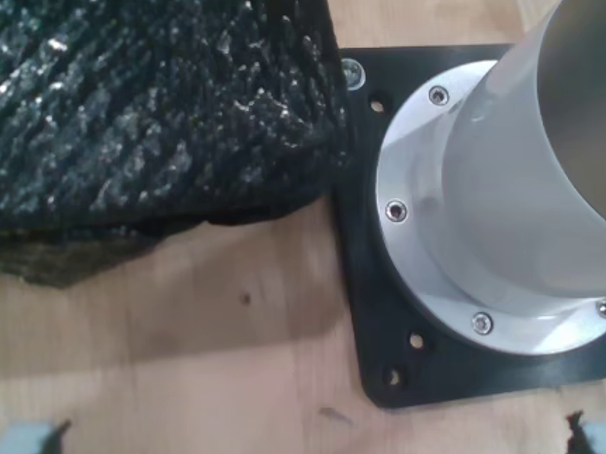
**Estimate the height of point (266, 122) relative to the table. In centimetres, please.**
It's 9.6 cm up.

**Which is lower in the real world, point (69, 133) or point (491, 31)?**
Point (491, 31) is lower.

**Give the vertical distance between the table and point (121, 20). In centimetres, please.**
It's 10.0 cm up.

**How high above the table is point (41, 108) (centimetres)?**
It's 10.1 cm up.

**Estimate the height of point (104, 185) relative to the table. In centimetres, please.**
It's 9.8 cm up.

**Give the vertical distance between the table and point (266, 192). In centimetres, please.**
Its height is 9.5 cm.

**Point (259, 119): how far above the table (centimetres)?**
Its height is 9.7 cm.

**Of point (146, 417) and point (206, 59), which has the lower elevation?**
Point (146, 417) is lower.

